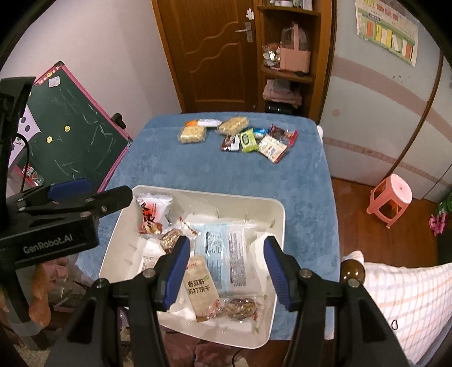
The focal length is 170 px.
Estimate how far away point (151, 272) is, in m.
0.075
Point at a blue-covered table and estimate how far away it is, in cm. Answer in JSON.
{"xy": [305, 183], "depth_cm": 39.9}
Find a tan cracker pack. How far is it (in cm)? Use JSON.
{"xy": [199, 285], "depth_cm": 27.1}
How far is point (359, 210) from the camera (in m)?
1.018
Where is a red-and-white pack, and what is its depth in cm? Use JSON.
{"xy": [152, 212], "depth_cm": 33.1}
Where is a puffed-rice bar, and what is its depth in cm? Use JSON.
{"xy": [192, 134], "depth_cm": 50.7}
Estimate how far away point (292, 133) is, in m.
0.494
